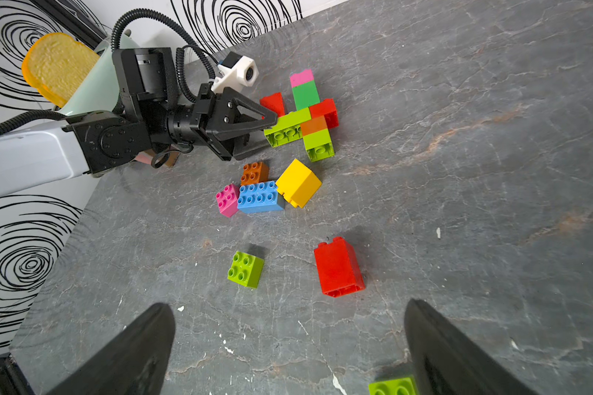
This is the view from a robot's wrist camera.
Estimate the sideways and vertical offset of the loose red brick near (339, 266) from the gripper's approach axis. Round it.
Right: 4 centimeters / down: 8 centimeters
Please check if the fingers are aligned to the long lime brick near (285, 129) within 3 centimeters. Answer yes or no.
Yes
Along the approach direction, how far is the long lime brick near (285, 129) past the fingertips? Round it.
26 centimeters
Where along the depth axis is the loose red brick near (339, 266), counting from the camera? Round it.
22 centimeters
